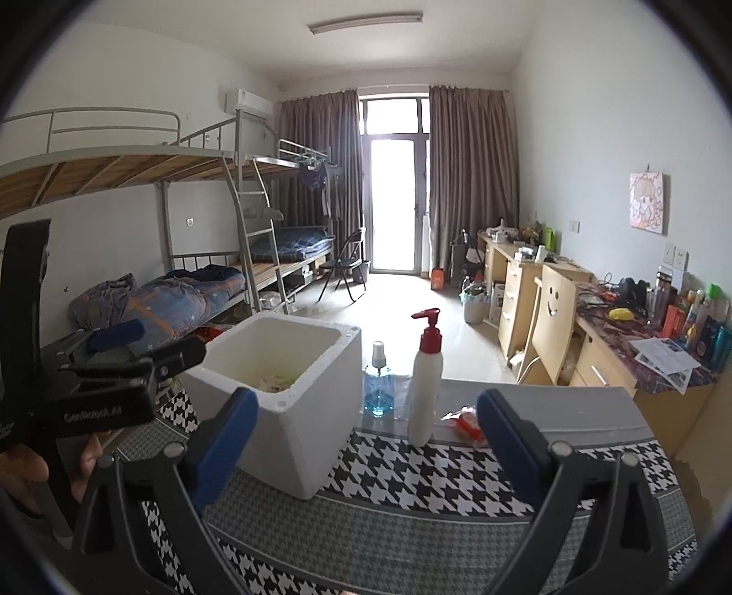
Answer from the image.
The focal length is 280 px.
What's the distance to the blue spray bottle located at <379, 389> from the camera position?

Approx. 0.42 m.

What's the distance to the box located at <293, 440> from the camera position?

Approx. 0.24 m.

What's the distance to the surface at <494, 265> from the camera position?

Approx. 2.40 m.

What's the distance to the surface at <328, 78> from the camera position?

Approx. 3.02 m.

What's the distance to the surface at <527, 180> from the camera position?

Approx. 2.68 m.

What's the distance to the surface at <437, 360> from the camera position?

Approx. 0.33 m.

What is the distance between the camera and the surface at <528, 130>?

Approx. 2.34 m.

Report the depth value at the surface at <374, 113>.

Approx. 3.29 m.

